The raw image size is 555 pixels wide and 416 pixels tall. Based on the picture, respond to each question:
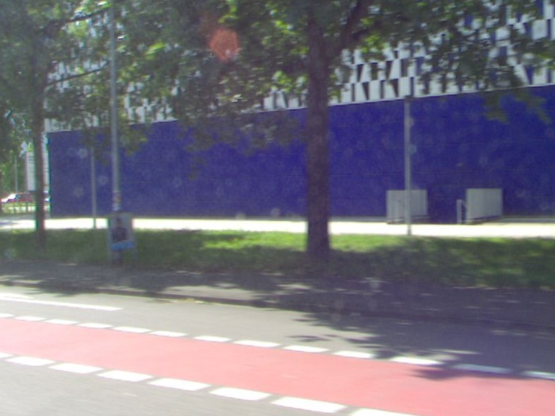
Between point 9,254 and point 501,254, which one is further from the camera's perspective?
point 9,254

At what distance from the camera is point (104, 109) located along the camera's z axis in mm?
23264

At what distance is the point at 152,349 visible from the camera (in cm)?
845

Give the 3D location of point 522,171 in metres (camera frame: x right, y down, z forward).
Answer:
(9.30, -1.35, 27.39)

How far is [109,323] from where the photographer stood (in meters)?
10.6

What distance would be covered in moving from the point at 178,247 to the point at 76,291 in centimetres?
785

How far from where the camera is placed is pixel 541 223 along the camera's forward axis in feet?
81.4

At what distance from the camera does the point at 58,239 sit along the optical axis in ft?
85.2

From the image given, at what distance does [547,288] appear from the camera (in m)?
12.5

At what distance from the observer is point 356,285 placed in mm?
13714

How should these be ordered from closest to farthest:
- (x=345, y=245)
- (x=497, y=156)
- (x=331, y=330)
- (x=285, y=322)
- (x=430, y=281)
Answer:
(x=331, y=330), (x=285, y=322), (x=430, y=281), (x=345, y=245), (x=497, y=156)

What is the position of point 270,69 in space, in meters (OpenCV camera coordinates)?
(-0.12, -2.93, 16.40)

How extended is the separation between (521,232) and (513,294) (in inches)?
410

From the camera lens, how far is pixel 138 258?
19.3 m

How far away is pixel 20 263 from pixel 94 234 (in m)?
7.36

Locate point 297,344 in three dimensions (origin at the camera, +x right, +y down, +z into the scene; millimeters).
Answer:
(254, 1530, 8617)

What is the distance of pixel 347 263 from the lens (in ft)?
51.4

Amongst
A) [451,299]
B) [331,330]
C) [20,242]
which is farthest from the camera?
[20,242]

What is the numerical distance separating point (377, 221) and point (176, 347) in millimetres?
21571

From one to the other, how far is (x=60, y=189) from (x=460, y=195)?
25.2m

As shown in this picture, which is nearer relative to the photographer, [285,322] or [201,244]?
[285,322]

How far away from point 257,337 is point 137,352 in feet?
5.13

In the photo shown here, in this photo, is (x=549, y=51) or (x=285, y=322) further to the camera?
(x=549, y=51)
